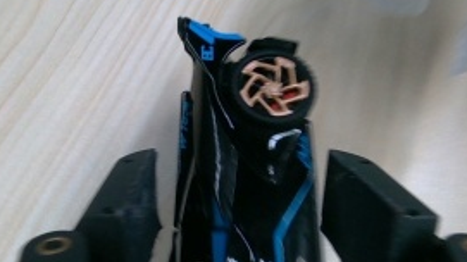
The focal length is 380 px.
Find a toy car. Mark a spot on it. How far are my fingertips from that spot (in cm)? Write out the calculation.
Where the fingertips would meet: at (240, 178), depth: about 11.4 cm
Toy car: at (245, 237), depth: about 7.7 cm
Ahead = object depth - fingertip depth = 7.7 - 11.4 = -3.7 cm
Right of the fingertips: about -0.2 cm
Down from the fingertips: about 1.0 cm
Distance = sqrt(ahead^2 + right^2 + down^2) = sqrt((-3.7)^2 + (-0.2)^2 + 1.0^2) = 3.8 cm
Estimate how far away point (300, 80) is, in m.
0.081
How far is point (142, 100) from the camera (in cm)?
16.5
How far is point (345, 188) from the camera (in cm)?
9.0
